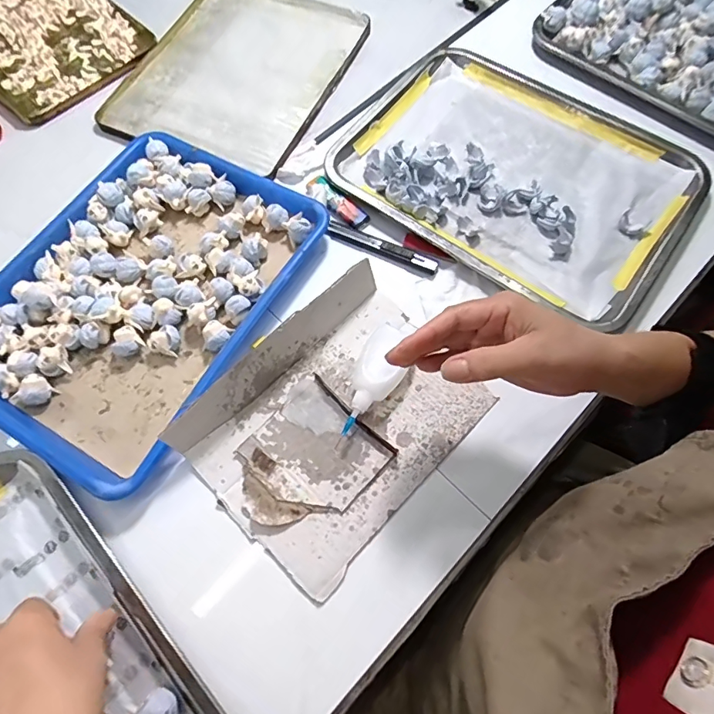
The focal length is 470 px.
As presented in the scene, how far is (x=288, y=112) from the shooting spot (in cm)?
54.4

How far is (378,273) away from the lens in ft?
1.55

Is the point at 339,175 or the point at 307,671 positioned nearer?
the point at 307,671

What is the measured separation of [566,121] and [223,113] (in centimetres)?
38.3

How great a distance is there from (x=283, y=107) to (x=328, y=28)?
13.3 centimetres

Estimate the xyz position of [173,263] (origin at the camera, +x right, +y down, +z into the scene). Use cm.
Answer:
(-18.0, -9.2, 45.7)

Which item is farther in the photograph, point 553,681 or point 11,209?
point 11,209

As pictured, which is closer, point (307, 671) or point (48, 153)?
point (307, 671)

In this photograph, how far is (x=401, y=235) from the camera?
0.48 meters

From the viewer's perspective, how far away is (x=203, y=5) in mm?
607

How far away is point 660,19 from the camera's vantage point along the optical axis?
47.7 cm

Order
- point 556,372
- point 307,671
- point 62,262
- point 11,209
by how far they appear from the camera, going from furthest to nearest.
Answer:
point 11,209
point 62,262
point 307,671
point 556,372

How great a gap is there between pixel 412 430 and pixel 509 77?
0.40 m

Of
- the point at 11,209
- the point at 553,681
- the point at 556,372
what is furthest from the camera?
the point at 11,209

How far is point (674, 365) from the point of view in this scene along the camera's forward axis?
312 millimetres

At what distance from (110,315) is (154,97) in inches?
11.99

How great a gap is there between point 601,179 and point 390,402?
1.017 feet

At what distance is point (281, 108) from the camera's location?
545mm

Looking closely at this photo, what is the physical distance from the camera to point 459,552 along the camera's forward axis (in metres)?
0.38

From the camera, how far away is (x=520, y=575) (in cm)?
31.9

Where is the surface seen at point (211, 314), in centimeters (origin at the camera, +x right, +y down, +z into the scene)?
(-13.6, -4.0, 43.7)

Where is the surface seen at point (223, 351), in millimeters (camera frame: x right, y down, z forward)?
(-118, -5, 416)

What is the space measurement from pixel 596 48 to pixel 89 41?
0.61m
